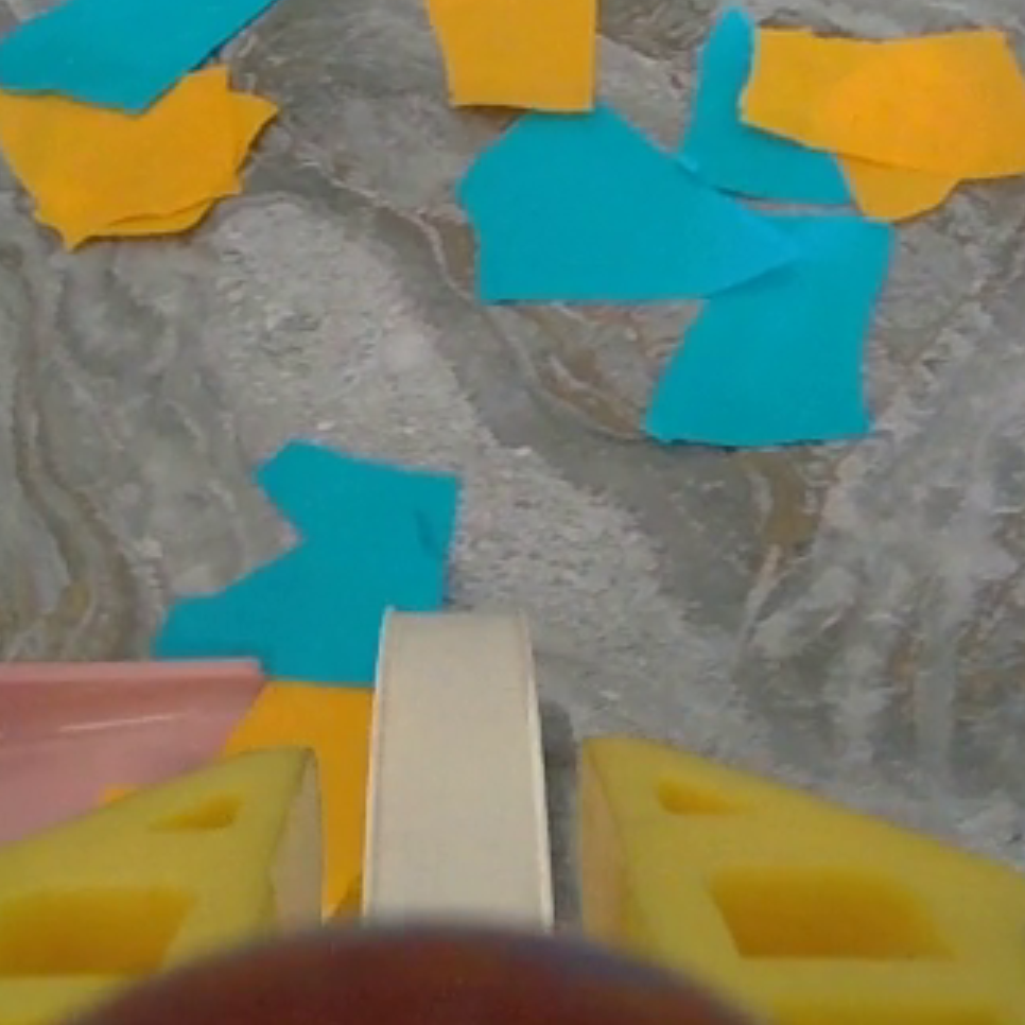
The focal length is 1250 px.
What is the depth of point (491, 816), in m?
0.093
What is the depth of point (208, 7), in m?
0.372
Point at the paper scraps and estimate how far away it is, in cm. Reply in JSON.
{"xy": [606, 205], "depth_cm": 31.7}
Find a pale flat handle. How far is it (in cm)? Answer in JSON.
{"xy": [459, 730], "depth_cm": 10.0}
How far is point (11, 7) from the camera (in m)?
0.384
